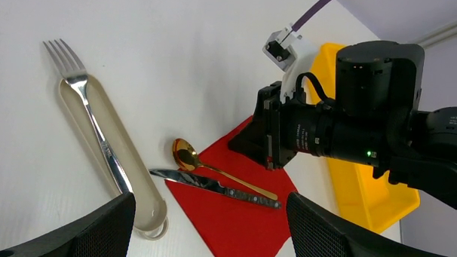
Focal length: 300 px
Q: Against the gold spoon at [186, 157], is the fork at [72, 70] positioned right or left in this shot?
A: left
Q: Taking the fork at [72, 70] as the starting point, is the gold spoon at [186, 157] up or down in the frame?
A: down
